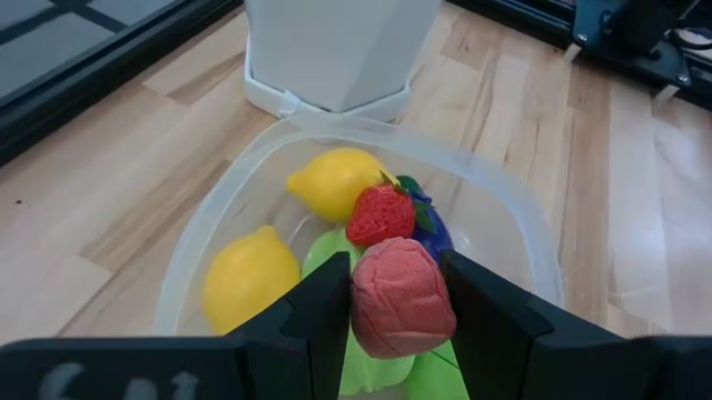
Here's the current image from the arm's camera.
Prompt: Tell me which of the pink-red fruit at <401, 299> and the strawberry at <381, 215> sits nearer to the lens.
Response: That would be the pink-red fruit.

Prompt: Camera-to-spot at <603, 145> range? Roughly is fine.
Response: It's roughly 321 mm from the lens.

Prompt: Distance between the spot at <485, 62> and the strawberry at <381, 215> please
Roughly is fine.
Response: That's roughly 273 mm.

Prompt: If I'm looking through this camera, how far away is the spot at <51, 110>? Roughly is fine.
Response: I'd say 217 mm.

